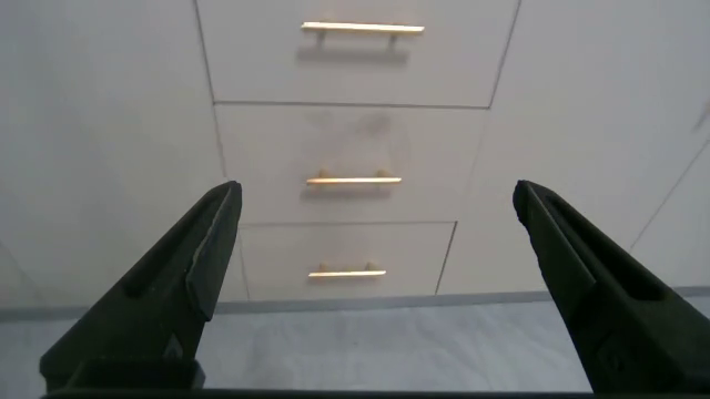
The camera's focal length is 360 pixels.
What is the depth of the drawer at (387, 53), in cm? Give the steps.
True span ≈ 40.2 cm
Edges: (206, 53), (503, 53)
Span in the image = 503 - 206 = 297 px
Distance from the camera = focal length · true span / span in the image = 360 · 40.2 / 297 = 48.7 cm
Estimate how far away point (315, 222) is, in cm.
66.5
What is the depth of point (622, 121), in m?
0.604
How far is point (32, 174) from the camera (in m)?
0.542
